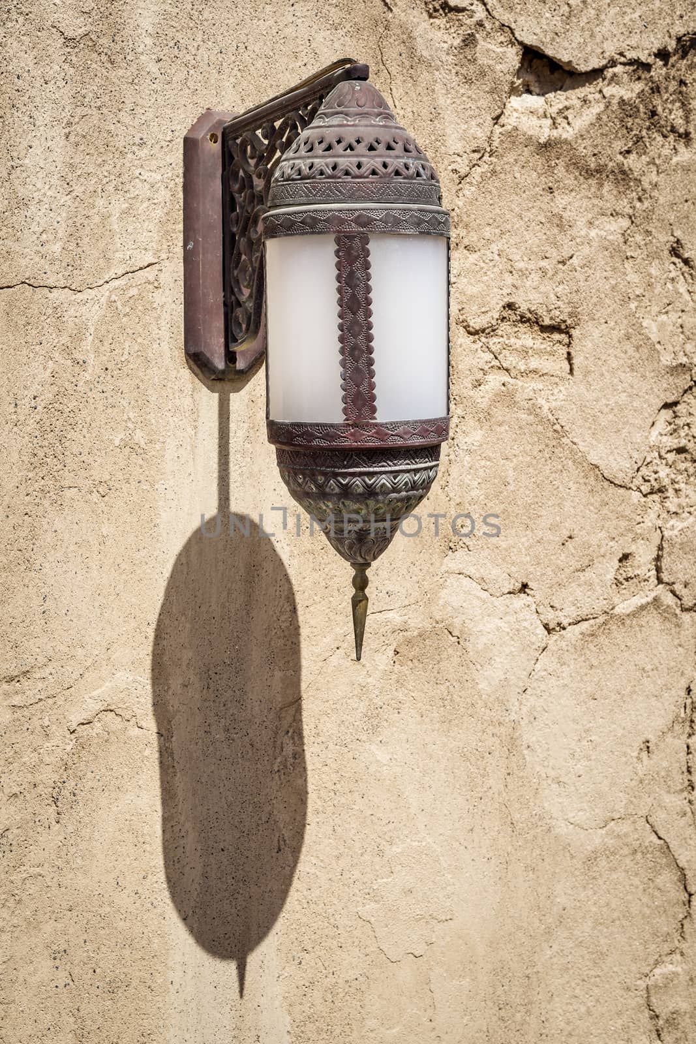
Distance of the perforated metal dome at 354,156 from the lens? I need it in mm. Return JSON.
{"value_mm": 1349}
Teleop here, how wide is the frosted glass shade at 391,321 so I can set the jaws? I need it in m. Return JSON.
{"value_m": 0.153}
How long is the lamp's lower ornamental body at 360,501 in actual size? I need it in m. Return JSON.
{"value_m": 0.176}
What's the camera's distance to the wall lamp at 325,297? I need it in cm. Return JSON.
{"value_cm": 136.9}
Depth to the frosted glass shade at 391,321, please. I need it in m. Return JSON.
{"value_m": 1.373}
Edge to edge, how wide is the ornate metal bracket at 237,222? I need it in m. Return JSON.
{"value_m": 0.075}
